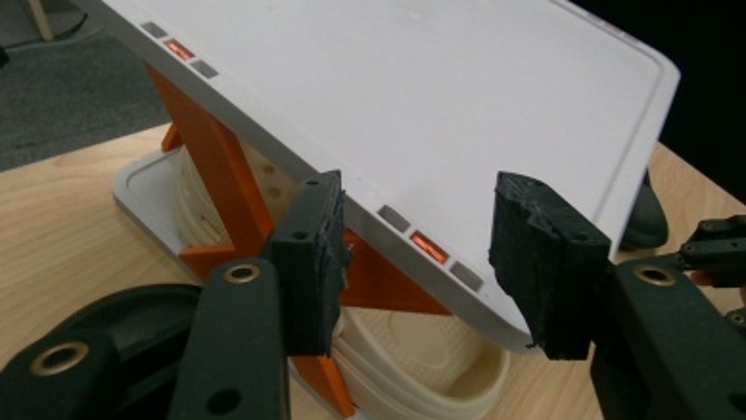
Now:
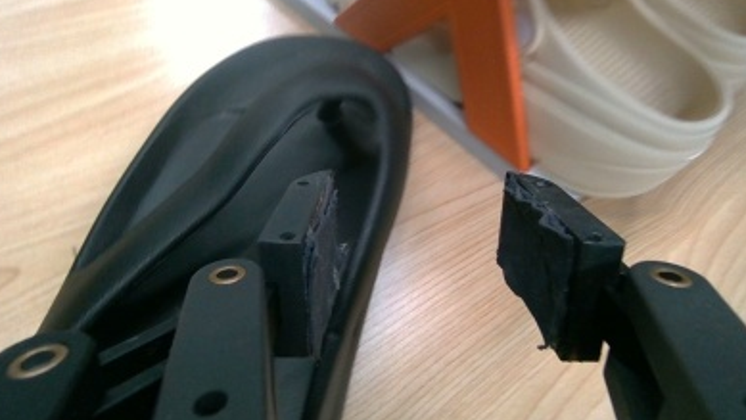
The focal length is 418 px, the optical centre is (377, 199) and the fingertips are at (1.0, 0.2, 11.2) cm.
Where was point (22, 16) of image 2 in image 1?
out of view
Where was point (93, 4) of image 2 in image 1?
out of view
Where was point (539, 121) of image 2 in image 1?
[352, 382]
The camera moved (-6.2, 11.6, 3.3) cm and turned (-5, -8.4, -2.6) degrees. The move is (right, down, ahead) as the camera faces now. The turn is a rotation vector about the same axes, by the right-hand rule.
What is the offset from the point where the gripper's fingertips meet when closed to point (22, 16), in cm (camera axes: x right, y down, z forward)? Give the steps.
In image 1: out of view, so can't triangulate
Depth by eye ≈ 23.2 cm
Right of the camera ≈ -20.0 cm
Down from the camera ≈ -10.3 cm
From the fingertips = (right, down, depth) - fingertips = (-20.0, -10.3, 23.2) - (1.0, 0.2, 11.2) = (-21.0, -10.5, 12.0) cm
Would the fingertips close on that exact spot? no
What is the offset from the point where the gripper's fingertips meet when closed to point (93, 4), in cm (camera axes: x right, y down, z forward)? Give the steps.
In image 1: out of view, so can't triangulate
Depth by eye ≈ 24.6 cm
Right of the camera ≈ -17.0 cm
Down from the camera ≈ -11.6 cm
From the fingertips = (right, down, depth) - fingertips = (-17.0, -11.6, 24.6) - (1.0, 0.2, 11.2) = (-18.0, -11.8, 13.4) cm
Would the fingertips close on that exact spot? no
